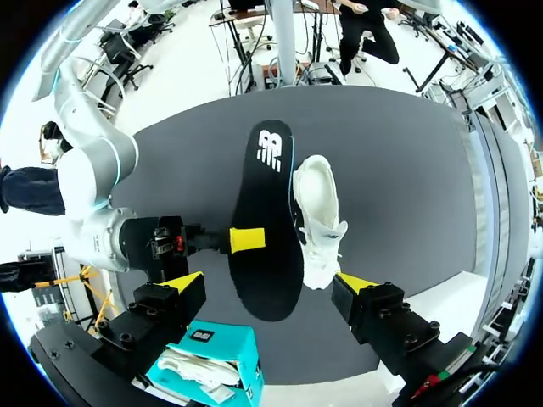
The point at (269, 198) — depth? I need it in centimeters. 20.5
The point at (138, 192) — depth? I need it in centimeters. 50.7
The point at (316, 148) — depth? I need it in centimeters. 43.6
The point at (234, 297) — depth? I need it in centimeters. 43.7
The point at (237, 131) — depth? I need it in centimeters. 46.9
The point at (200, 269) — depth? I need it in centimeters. 45.5
